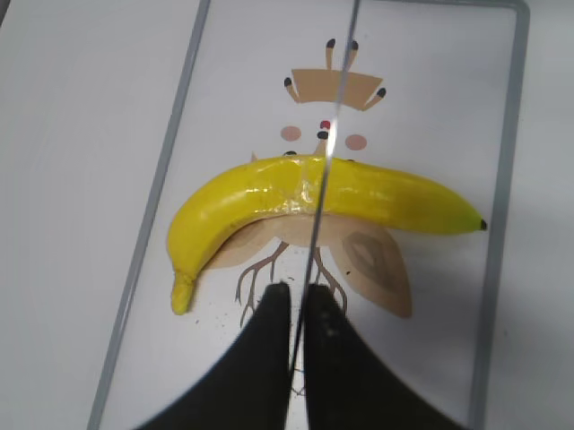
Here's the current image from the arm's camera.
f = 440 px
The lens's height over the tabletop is 0.273 meters.
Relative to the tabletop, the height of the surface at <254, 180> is 0.036 meters.
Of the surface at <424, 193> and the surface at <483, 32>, the surface at <424, 193> is higher.
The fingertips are 0.151 meters off the tabletop.
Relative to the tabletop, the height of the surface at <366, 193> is 0.033 meters.
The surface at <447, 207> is 0.030 meters above the tabletop.
